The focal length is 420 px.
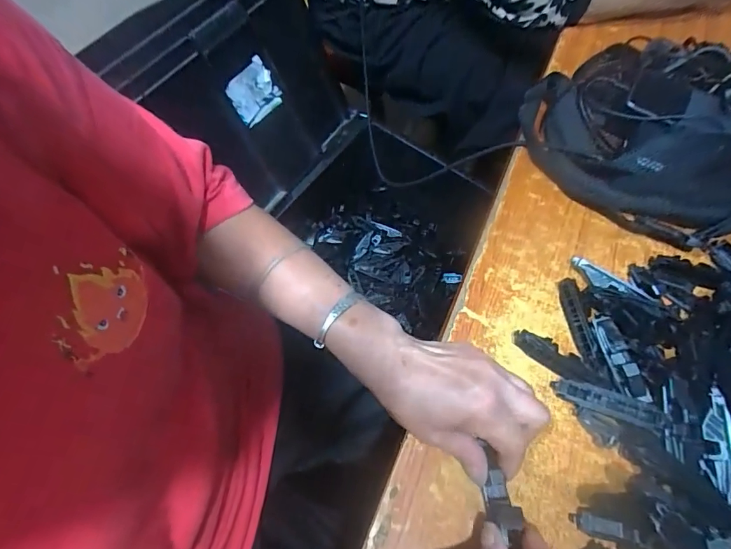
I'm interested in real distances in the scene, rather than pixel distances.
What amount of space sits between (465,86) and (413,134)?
6.61 inches

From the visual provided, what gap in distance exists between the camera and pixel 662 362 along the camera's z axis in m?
0.37

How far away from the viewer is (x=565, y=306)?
39.7 cm

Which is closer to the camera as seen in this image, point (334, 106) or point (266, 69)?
point (266, 69)

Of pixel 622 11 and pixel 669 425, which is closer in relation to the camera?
pixel 669 425

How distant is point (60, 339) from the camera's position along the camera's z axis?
7.88 inches

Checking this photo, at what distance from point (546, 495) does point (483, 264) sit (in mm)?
200

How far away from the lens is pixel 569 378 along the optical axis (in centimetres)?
36.4

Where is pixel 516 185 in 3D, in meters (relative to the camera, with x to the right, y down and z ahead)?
(0.161, -0.096, 0.455)

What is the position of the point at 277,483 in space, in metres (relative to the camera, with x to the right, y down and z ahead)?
(-0.093, 0.219, 0.437)

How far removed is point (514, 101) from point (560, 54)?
0.493 ft

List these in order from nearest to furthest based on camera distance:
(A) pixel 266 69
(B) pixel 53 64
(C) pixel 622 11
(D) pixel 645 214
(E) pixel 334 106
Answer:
1. (B) pixel 53 64
2. (D) pixel 645 214
3. (C) pixel 622 11
4. (A) pixel 266 69
5. (E) pixel 334 106

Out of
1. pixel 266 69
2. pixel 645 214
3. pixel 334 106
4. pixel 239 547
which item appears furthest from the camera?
pixel 334 106

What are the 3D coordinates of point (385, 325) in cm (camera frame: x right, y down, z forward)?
(1.5, 3.9, 32.4)

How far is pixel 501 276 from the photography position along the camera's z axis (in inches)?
16.11

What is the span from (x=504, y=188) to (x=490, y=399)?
0.25 metres

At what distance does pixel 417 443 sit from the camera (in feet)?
1.11

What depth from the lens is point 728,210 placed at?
0.42m

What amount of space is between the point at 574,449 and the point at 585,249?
19.4 centimetres

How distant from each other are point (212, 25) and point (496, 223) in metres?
0.50

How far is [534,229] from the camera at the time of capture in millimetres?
438

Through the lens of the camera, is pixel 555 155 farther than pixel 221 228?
Yes

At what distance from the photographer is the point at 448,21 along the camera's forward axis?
0.69 metres
